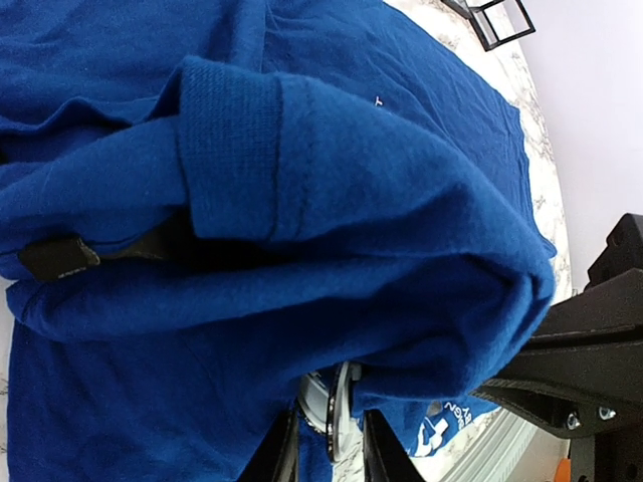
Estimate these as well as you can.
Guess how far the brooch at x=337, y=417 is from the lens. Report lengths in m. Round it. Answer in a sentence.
Seen from the camera, the brooch at x=337, y=417 lies at a depth of 0.09m.
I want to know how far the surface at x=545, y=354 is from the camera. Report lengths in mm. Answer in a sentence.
The surface at x=545, y=354 has a depth from the camera of 80mm.
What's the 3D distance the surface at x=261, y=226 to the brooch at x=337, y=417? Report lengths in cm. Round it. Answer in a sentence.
Measured point to point, the surface at x=261, y=226 and the brooch at x=337, y=417 are 7cm apart.
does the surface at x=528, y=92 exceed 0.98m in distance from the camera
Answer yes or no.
no
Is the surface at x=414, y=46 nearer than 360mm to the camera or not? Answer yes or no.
yes
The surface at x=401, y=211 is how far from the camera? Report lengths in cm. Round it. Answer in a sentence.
Looking through the camera, the surface at x=401, y=211 is about 6cm away.
